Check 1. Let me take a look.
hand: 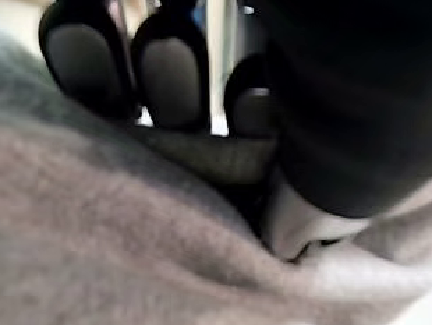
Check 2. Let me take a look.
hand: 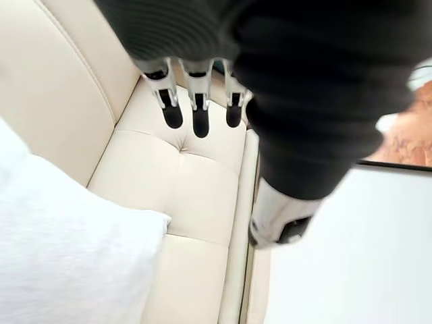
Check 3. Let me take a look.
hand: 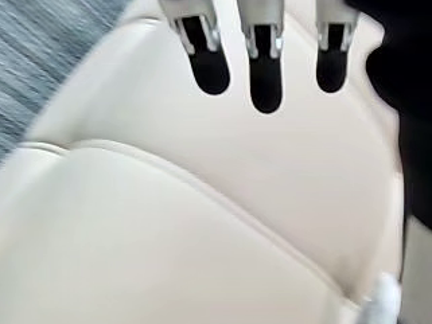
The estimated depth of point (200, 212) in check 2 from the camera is 0.519m.
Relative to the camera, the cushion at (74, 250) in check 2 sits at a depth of 0.186m.
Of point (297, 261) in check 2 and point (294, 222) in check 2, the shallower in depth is point (294, 222) in check 2.
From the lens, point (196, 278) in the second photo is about 0.454m away.
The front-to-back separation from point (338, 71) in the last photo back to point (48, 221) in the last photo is 0.197m.
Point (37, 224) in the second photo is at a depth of 0.169m.
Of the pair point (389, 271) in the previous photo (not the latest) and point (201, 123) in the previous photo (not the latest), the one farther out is point (389, 271) in the previous photo (not the latest).
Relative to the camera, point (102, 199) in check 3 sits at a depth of 0.346m.
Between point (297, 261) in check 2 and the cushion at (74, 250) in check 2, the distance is 0.653m.
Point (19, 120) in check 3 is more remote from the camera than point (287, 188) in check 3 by 0.275m.
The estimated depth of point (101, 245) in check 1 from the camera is 0.091m.
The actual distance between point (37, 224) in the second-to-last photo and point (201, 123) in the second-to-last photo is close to 0.161m.
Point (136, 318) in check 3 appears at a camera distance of 0.302m.
